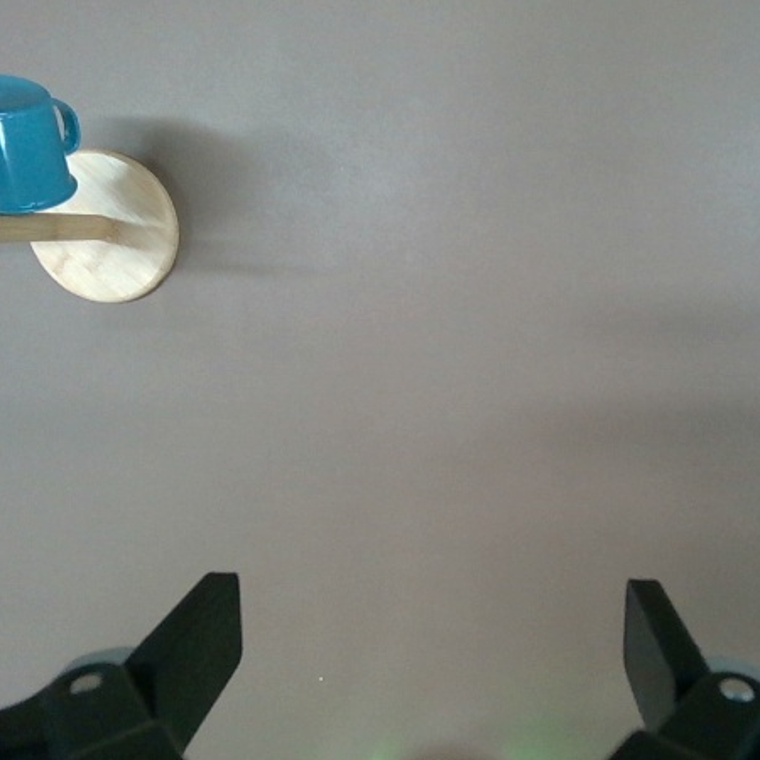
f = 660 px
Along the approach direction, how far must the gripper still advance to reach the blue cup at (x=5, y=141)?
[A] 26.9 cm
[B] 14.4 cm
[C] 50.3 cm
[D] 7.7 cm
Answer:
A
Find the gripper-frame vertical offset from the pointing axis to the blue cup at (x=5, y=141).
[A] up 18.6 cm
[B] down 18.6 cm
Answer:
A
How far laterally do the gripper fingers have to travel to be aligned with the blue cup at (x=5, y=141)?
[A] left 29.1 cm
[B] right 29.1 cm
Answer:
A
